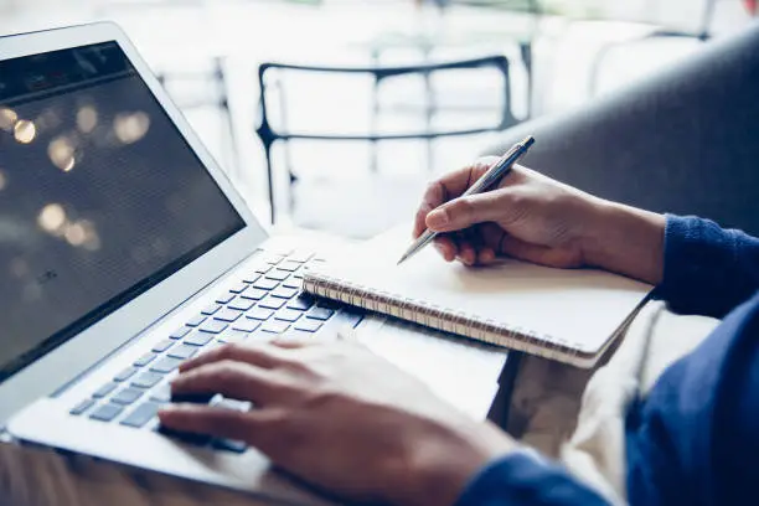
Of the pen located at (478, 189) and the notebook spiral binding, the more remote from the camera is the pen.
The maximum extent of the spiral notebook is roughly 20 cm.
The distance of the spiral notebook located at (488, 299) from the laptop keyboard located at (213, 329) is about 17 cm.
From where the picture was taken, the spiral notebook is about 64 cm away.
